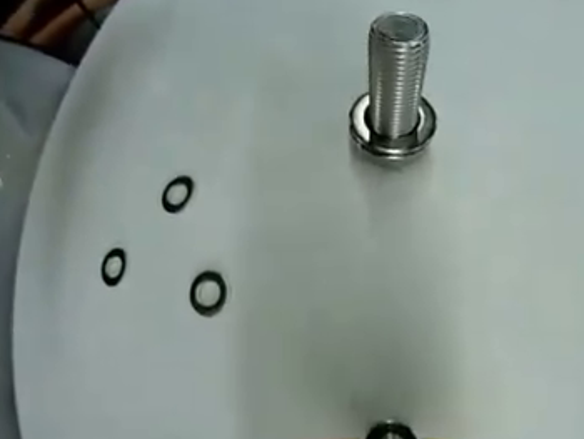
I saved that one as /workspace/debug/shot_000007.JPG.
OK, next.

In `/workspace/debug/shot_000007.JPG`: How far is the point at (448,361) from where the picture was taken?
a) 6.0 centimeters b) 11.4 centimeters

b

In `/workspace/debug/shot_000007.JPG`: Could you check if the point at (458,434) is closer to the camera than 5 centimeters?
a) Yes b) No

b

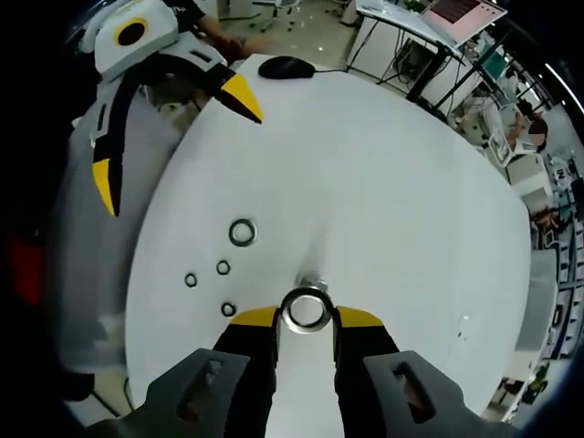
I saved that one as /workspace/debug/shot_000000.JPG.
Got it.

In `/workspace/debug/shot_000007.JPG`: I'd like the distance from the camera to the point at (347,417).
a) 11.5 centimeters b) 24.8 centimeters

a

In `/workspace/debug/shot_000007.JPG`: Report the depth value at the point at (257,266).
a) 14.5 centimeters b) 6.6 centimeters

a

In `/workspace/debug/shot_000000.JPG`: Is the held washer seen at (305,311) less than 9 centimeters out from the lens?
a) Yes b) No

b

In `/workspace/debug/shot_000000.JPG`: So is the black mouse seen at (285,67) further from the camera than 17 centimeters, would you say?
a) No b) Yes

b

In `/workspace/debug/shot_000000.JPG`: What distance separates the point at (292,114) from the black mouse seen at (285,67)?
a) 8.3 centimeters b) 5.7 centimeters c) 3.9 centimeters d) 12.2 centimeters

d

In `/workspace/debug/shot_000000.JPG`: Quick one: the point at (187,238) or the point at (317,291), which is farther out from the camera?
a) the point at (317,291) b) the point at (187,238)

b

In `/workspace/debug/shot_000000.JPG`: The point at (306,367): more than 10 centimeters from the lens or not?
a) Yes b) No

a

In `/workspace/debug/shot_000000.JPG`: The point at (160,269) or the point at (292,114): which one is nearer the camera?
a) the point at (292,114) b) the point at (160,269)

b

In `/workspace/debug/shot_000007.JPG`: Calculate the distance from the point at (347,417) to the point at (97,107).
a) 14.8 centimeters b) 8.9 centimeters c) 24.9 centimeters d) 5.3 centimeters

c

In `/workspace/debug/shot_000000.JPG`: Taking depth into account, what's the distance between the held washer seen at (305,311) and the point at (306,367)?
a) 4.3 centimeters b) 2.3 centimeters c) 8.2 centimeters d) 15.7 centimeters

c

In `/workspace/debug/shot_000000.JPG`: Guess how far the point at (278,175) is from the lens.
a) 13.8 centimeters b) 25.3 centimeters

b

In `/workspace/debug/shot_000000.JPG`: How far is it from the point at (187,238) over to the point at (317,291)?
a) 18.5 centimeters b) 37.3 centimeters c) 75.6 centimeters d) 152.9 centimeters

a

